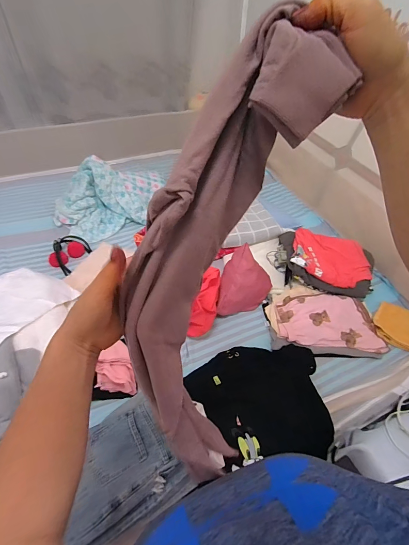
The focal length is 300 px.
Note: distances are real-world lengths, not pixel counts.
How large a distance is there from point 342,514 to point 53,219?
1.55m

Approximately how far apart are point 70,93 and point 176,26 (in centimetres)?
84.2

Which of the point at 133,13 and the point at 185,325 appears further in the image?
the point at 133,13

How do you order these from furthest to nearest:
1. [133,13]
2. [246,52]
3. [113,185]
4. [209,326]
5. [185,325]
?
[133,13]
[113,185]
[209,326]
[185,325]
[246,52]

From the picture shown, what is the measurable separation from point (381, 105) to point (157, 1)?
7.649 feet

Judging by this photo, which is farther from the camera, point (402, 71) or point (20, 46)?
point (20, 46)

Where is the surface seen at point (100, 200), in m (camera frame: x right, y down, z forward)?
(-0.494, -0.342, 1.440)

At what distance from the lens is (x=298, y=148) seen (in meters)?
1.57

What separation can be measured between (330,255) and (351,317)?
270 mm

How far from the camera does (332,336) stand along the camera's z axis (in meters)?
1.08

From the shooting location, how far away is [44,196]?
5.347 ft

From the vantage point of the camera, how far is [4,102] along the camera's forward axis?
180.0 cm

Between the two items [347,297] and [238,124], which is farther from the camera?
[347,297]

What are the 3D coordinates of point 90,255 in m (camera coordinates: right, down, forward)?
(-0.509, -0.074, 1.351)

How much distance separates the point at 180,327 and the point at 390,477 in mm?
953

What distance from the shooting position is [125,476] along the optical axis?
69.8 centimetres

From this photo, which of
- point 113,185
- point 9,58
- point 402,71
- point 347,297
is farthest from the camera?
point 9,58

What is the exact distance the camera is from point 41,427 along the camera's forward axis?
0.937 ft

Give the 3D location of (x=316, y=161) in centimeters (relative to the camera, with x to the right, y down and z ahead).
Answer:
(56.9, -56.3, 151.6)

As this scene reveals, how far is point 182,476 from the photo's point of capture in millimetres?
703

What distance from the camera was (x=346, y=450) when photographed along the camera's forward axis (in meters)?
1.02

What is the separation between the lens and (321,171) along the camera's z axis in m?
1.52

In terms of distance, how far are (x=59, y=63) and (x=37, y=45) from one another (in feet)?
0.44
